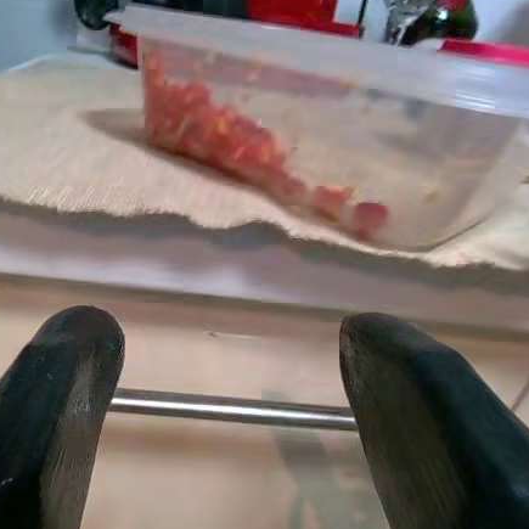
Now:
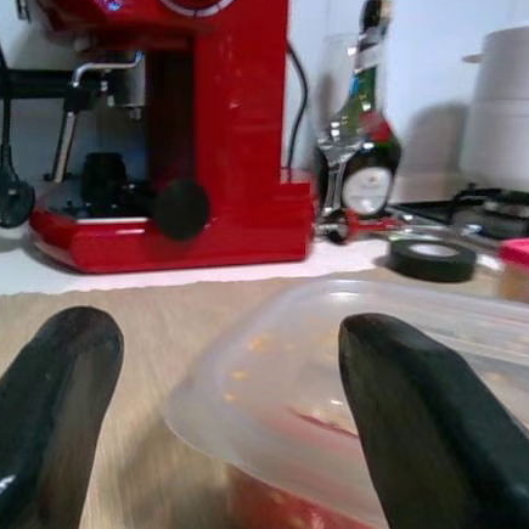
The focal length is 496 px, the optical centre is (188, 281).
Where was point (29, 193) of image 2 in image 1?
[112, 0]
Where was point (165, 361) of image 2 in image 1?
hidden
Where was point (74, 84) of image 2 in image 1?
out of view
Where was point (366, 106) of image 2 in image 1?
out of view
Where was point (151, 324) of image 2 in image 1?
hidden
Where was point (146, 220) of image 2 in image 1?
hidden
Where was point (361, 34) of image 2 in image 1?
out of view
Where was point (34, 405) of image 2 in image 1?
on the gripper
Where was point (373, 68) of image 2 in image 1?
out of view
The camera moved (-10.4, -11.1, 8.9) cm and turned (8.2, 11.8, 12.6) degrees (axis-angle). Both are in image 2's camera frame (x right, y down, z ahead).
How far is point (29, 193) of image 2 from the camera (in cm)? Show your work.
Same point in image 1: (112, 0)
Lens distortion: small
With the camera's turn undone = (112, 0) rotated by (-8.2, -11.8, -12.6) degrees = (-41, 106)
Shift in y = 106 - 193 = -87 px
Pixels from centre = 106 - 281 = -175 px
Depth = (focal length * move down - pixels from centre * move ahead) / shift = (496 * (-11.1) - (-175) * 8.9) / (-87) = (-5505.6 - (-1557.5)) / (-87) = -3948.1 / (-87) = 45.4 cm
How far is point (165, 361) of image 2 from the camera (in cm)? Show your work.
Same point in image 1: hidden, so can't triangulate
Depth: about 26.7 cm
